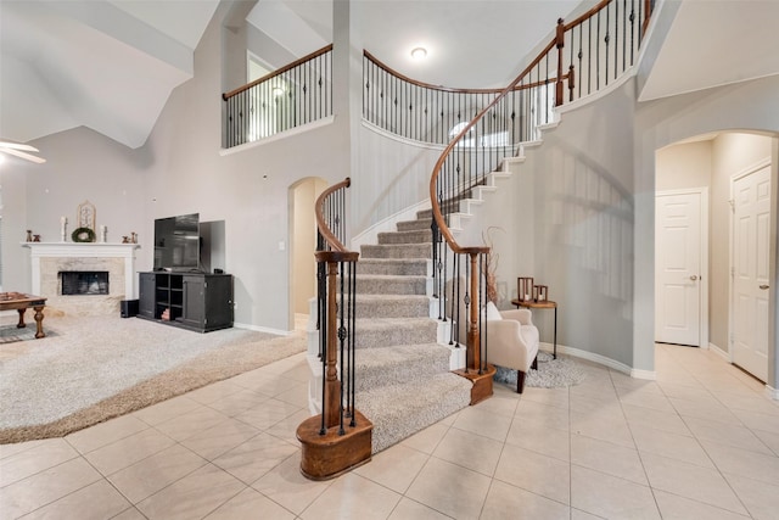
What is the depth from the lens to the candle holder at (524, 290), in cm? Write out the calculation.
Edges: (525, 276), (525, 302)
True span across the view ≈ 30.4 cm
Apparent span = 302 - 276 = 26 px
Focal length ≈ 320 px
Depth = focal length · true span / apparent span = 320 · 30.4 / 26 = 374.2 cm
